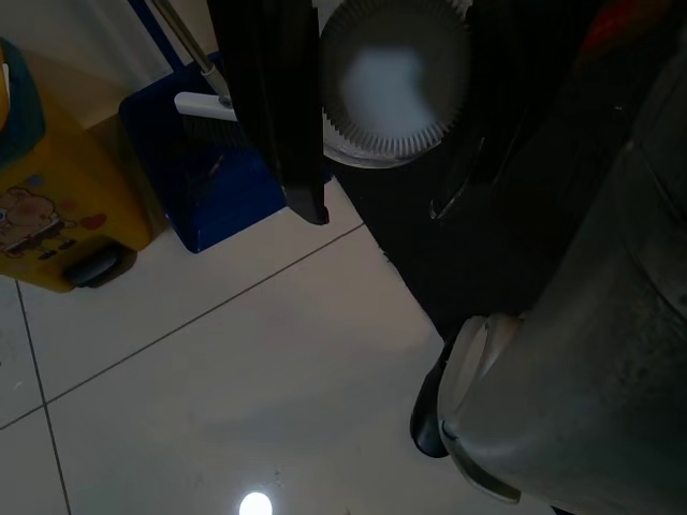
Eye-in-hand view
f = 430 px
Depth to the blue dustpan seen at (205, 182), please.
~76.5 cm.

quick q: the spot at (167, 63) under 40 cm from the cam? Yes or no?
No.

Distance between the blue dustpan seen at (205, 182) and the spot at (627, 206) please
~73.2 cm.

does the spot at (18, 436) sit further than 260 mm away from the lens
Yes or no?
Yes.

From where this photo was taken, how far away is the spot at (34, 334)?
~70.9 cm.

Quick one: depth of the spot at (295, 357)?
~63.8 cm.

